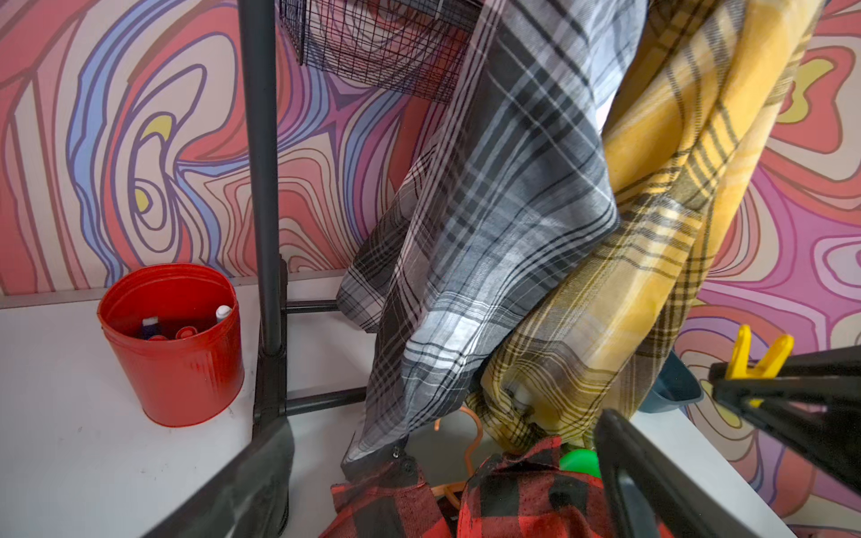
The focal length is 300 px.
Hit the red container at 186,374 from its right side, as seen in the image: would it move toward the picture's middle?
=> no
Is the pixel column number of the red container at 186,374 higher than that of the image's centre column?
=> no
